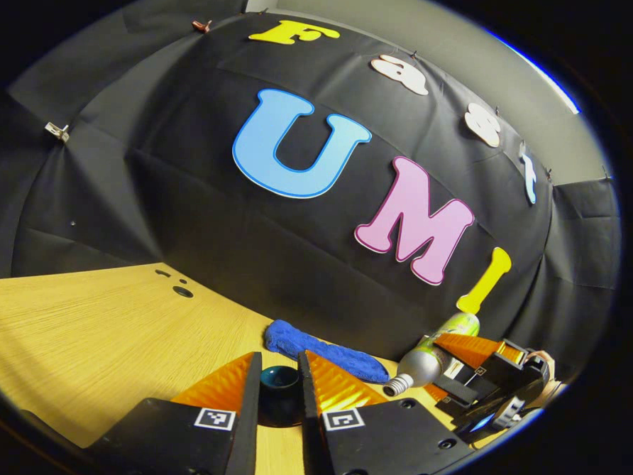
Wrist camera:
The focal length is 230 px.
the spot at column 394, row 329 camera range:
63 cm.
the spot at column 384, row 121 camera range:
61 cm.
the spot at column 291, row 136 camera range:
55 cm.
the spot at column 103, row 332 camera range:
16 cm.
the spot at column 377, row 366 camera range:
47 cm.
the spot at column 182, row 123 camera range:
48 cm.
